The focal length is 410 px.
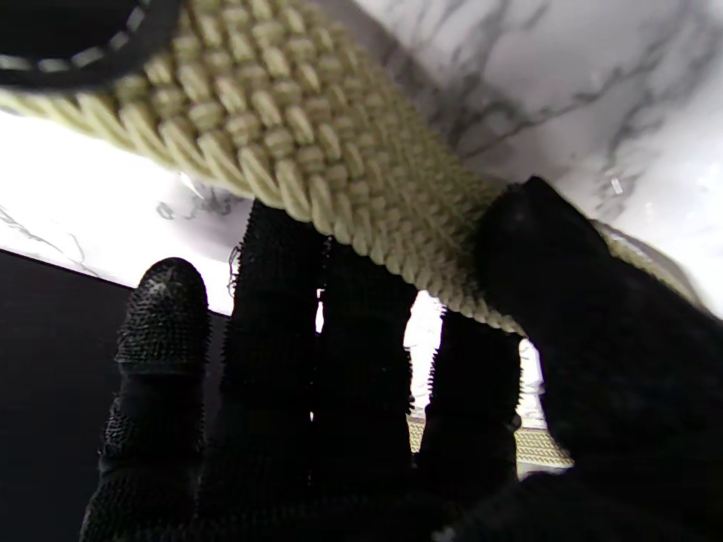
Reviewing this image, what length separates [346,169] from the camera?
74 mm

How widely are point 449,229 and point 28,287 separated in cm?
14.9

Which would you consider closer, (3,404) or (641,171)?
(641,171)

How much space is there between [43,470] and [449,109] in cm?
16.4

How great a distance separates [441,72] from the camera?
75 mm

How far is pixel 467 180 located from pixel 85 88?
0.229ft

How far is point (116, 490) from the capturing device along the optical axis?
85mm

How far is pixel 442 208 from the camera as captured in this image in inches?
3.46

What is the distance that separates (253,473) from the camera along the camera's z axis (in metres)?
0.078

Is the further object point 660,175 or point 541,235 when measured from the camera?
point 660,175

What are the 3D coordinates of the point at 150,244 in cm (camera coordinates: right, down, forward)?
(-7.0, -0.9, 13.3)

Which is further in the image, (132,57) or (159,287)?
(159,287)

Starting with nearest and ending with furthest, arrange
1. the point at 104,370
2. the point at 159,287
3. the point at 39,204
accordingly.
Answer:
the point at 159,287, the point at 39,204, the point at 104,370

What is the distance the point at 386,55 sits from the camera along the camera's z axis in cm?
7.2

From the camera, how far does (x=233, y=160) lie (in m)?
0.065

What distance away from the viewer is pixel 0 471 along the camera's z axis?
0.399 feet

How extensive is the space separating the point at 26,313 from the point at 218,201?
91mm

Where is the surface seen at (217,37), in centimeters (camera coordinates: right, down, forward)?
(-2.1, -3.5, 6.0)

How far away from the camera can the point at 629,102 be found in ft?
0.261

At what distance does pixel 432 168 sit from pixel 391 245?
0.018 meters

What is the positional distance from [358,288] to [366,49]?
0.153 ft

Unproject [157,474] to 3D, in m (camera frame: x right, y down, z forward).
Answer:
(-0.047, 0.046, 0.090)

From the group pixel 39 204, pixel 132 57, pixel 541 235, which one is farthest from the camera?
pixel 39 204
